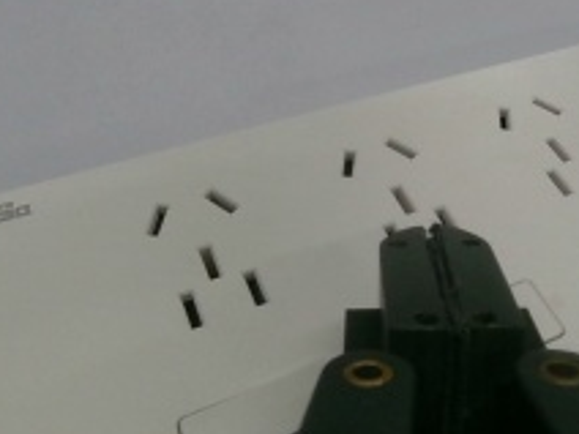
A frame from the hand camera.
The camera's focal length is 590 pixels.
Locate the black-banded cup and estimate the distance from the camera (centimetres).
I can't answer that: there isn't a black-banded cup in the photo.
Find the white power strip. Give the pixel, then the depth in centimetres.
(337, 233), 12.7 centimetres
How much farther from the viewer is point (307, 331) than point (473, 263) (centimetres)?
Just about 2.5 centimetres.
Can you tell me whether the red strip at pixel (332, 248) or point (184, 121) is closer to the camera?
No red strip in view, so I can't say.
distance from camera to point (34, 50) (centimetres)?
About 20.3 centimetres.
